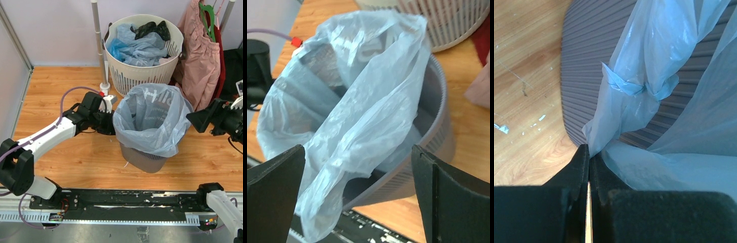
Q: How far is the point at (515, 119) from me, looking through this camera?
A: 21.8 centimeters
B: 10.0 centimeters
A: A: 21.8 centimeters
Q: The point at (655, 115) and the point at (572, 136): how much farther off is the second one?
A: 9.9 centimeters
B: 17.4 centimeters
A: A: 9.9 centimeters
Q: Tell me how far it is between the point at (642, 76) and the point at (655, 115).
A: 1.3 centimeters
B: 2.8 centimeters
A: B: 2.8 centimeters
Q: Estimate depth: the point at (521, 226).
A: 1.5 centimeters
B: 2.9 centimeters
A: B: 2.9 centimeters
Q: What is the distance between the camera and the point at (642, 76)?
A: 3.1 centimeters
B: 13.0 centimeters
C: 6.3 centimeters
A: B: 13.0 centimeters
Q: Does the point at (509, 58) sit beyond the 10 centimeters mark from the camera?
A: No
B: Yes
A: B: Yes
